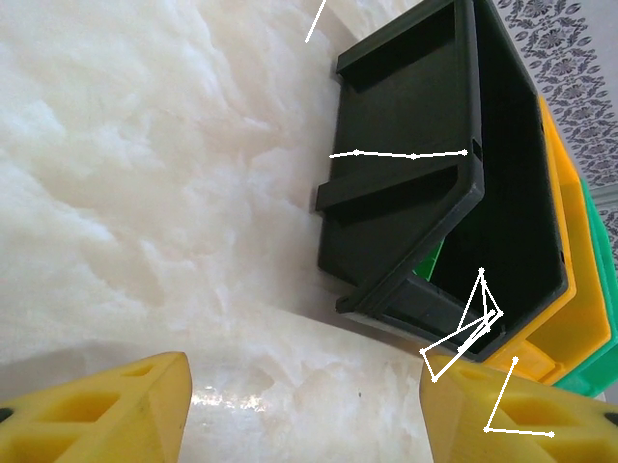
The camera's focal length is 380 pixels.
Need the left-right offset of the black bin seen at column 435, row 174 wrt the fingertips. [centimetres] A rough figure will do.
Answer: right: 5cm
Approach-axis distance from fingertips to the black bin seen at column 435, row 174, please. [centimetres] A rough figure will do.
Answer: 7cm
